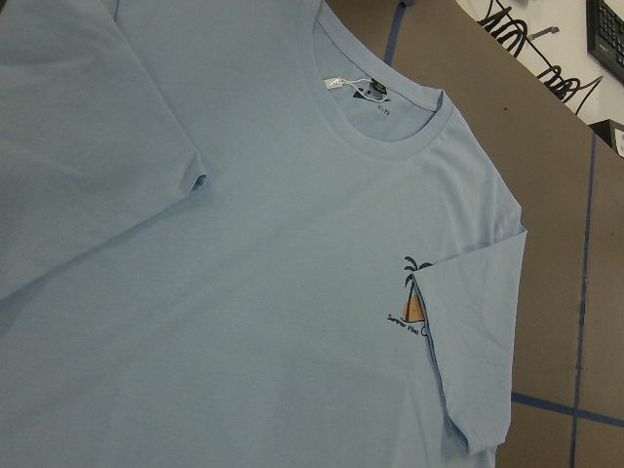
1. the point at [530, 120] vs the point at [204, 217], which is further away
point at [530, 120]
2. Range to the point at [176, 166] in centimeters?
30.3
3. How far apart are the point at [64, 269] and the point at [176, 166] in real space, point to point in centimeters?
9.4
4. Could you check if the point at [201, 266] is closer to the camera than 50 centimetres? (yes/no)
yes
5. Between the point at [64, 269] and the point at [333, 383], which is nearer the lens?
point at [64, 269]
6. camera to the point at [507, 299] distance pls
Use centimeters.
50.0
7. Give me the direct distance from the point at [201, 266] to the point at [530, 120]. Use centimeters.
47.3
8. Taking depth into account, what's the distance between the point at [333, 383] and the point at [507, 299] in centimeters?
24.8
